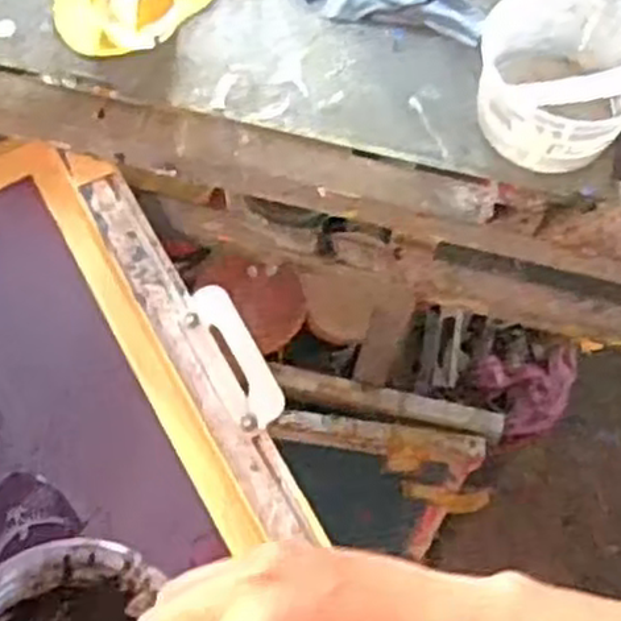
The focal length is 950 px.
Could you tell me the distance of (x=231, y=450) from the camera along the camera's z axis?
0.734 meters

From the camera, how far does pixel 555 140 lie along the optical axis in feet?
2.181

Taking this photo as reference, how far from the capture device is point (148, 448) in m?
0.762

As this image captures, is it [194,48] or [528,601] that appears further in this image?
[194,48]

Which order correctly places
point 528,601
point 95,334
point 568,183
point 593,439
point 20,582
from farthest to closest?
point 593,439
point 95,334
point 568,183
point 20,582
point 528,601

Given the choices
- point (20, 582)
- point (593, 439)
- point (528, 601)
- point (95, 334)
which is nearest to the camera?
point (528, 601)

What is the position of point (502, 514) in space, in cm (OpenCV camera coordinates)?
(27.5, 29.2, 137.5)

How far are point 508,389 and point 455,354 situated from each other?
0.079 metres

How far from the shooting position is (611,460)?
1.425 metres

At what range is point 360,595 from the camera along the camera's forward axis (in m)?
0.349

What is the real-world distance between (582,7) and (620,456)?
2.900ft

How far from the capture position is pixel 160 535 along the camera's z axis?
0.734 m

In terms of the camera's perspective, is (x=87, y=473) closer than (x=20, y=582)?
No

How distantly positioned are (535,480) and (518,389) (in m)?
0.246

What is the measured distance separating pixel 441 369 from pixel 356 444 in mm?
195

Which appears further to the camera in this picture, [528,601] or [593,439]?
[593,439]

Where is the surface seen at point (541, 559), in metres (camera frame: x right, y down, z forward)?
(0.327, 0.353, 1.367)

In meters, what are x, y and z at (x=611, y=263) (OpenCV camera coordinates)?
(0.236, -0.038, 0.746)

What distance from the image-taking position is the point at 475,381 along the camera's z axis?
1199 millimetres

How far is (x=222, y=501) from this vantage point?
736 millimetres

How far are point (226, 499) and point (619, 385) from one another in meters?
0.894

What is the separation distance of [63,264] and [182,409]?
0.167 meters

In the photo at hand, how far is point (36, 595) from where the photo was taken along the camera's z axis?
0.459m
